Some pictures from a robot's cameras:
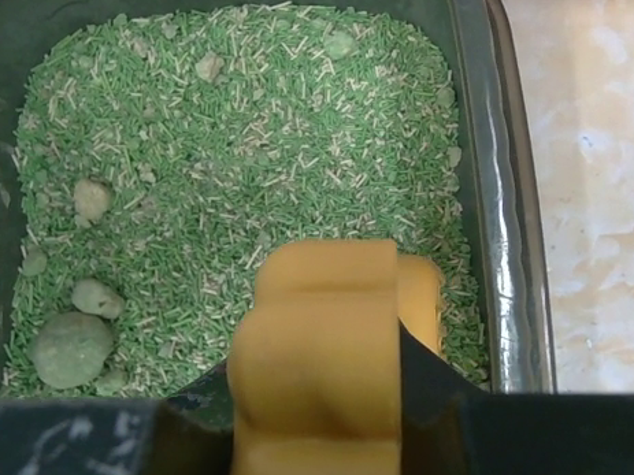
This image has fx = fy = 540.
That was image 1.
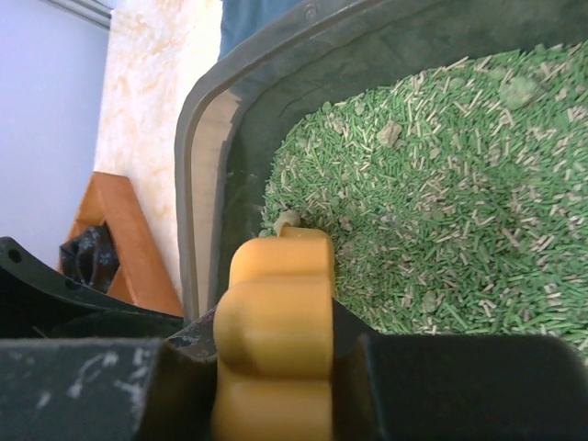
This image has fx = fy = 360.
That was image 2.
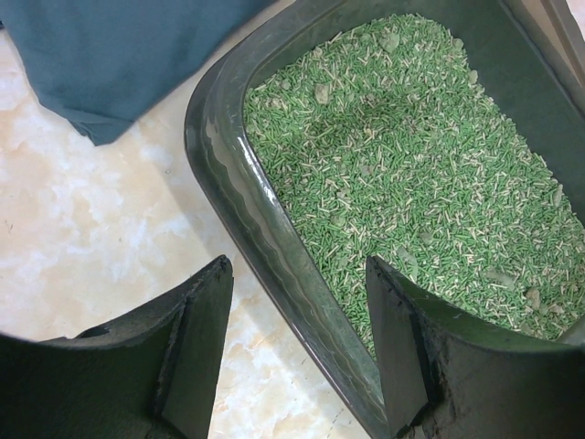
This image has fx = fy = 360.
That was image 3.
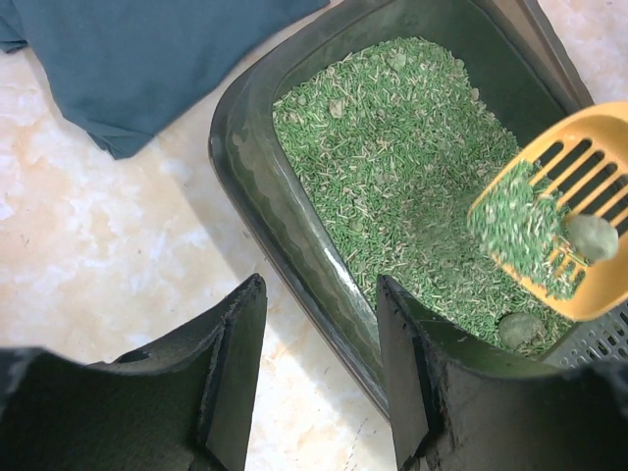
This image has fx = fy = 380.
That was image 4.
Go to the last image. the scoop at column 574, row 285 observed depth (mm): 235
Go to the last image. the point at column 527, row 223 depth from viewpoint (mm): 236
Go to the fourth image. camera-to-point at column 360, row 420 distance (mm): 305
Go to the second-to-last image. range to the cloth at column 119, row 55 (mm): 254
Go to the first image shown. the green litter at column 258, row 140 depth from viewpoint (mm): 281
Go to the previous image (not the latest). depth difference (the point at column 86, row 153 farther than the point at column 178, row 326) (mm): 189
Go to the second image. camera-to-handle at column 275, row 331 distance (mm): 65
